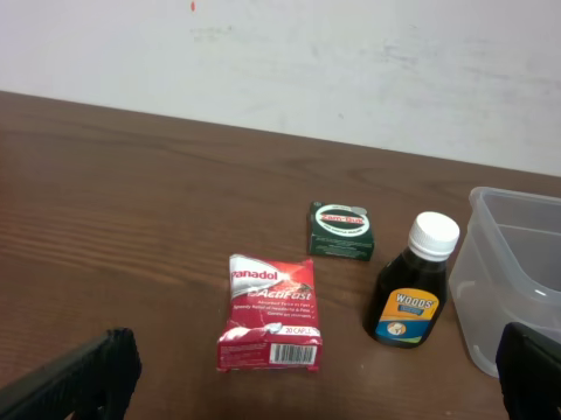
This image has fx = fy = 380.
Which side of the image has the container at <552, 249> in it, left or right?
Right
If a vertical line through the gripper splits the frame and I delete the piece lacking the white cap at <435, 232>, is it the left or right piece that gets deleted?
Left
